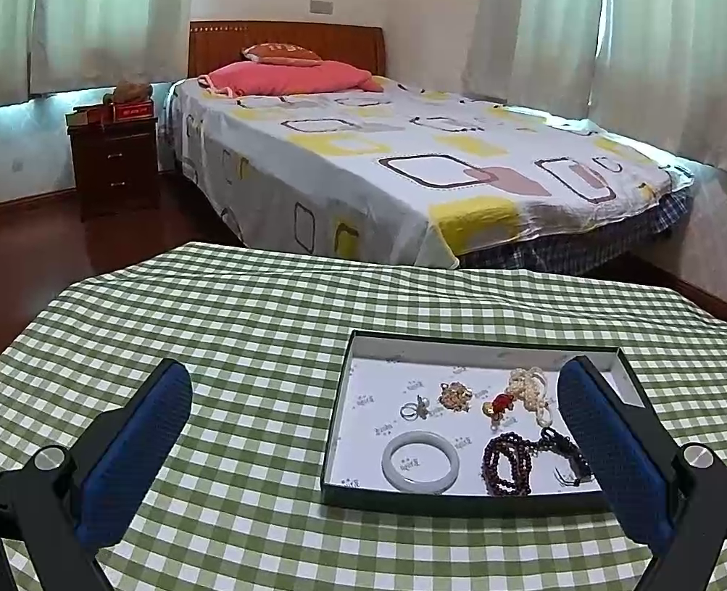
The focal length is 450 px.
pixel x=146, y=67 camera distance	194.8cm
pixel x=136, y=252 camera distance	169.5cm
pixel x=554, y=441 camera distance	40.2cm
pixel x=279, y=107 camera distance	161.5cm
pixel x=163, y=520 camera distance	31.0cm
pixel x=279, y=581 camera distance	28.1cm
